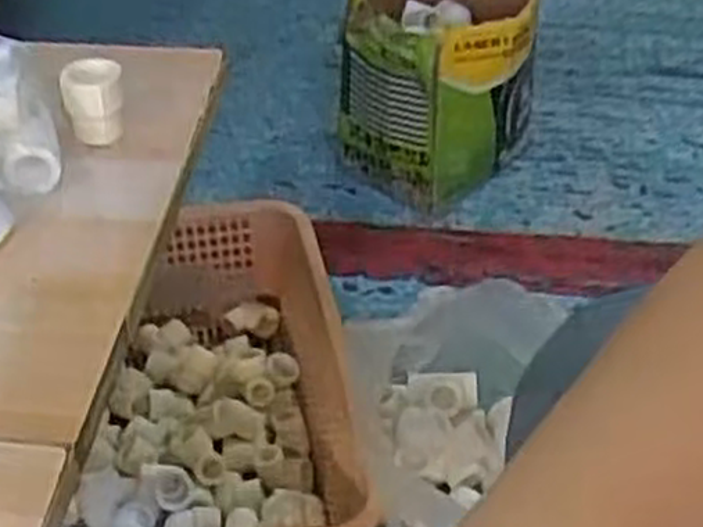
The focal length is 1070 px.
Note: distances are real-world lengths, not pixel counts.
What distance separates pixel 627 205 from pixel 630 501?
3.488 feet

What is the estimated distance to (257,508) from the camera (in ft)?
3.037

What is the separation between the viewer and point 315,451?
1.000 metres

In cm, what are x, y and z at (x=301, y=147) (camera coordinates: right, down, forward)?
(-6.8, -15.4, 144.6)

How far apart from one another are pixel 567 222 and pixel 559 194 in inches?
2.05

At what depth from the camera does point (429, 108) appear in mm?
1242

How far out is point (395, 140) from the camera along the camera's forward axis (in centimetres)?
130.2

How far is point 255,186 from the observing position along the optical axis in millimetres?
1408

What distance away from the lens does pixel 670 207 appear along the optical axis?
132.4cm

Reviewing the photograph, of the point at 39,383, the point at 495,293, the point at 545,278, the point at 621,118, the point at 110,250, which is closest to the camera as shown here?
the point at 39,383

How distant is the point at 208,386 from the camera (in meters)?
1.042

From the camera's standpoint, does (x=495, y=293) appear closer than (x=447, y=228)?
Yes

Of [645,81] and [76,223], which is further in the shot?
[645,81]

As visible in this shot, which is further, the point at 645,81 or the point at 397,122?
the point at 645,81

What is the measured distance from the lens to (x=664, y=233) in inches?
51.00

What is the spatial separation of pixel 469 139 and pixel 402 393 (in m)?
0.394

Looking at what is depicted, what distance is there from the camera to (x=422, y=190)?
1317 millimetres

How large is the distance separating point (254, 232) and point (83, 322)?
646 millimetres

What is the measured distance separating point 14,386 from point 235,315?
682 millimetres

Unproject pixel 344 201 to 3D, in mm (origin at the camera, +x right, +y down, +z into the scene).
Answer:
(-10, -78, 1377)

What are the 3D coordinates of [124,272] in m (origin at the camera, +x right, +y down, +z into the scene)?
(-0.110, 0.004, 0.515)

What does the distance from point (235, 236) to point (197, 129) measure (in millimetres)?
496

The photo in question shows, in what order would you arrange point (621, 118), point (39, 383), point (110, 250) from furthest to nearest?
point (621, 118)
point (110, 250)
point (39, 383)
